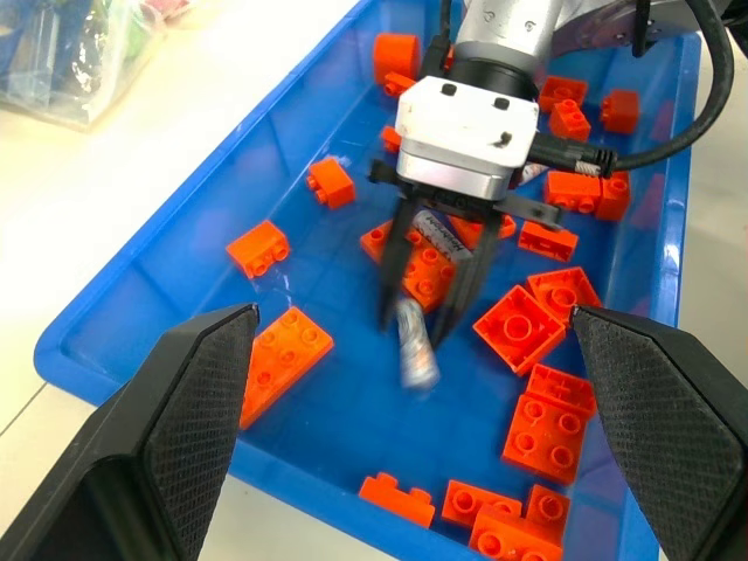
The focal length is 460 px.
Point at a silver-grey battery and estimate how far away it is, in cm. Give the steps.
Position in the image: (418, 371)
Endpoints: (414, 300), (421, 389)
Size in the image = √((421 − 414)² + (389 − 300)²) = 89 px
Real size ≈ 4.4 cm
Depth = focal length × real size / size in the image = 460 × 4.4 / 89 = 22.7 cm
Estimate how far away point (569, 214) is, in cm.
26.6
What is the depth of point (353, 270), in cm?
25.3
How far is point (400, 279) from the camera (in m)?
0.224
